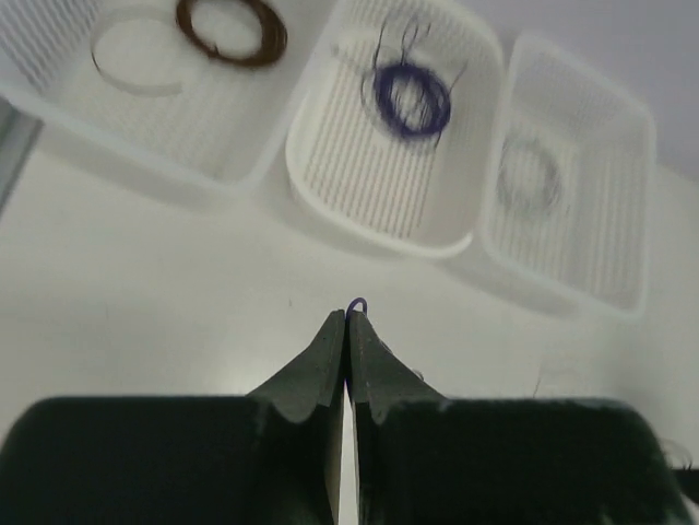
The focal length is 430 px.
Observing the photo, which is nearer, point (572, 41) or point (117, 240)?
point (117, 240)

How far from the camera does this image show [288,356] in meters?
0.47

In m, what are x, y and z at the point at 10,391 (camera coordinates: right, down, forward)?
(-0.307, 0.109, 0.381)

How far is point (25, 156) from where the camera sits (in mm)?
430

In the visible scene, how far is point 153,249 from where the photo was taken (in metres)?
0.45

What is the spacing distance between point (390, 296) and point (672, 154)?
63.1 centimetres

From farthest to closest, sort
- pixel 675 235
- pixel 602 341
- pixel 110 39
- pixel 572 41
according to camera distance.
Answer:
pixel 675 235 → pixel 602 341 → pixel 572 41 → pixel 110 39

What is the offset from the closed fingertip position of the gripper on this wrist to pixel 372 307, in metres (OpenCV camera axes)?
(0.027, 0.029, 0.372)

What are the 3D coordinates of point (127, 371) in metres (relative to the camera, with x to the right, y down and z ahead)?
(-0.220, 0.099, 0.415)

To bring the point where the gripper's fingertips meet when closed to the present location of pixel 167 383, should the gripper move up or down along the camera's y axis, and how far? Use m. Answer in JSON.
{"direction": "down", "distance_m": 0.097}

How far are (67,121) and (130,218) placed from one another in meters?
0.12

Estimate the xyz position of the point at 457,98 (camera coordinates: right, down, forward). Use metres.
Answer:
(0.153, -0.249, 0.625)

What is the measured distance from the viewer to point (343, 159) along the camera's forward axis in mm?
550

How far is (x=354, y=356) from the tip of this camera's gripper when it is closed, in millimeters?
48

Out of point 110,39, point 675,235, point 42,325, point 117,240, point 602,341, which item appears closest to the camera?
point 42,325

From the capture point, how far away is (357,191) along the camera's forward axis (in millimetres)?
546

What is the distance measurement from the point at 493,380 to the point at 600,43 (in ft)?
1.59

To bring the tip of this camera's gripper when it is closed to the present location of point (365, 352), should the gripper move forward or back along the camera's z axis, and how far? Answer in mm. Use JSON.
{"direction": "back", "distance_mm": 48}

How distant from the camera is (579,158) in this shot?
70.7 cm

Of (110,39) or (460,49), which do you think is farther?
(460,49)

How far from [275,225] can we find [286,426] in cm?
47.1

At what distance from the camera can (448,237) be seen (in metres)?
0.52

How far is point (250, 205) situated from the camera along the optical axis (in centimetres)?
49.6

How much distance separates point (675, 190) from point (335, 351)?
37.04 inches

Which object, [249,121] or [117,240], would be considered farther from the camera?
[249,121]

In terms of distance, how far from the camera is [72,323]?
408mm

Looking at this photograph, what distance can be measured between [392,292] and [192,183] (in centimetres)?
27.0
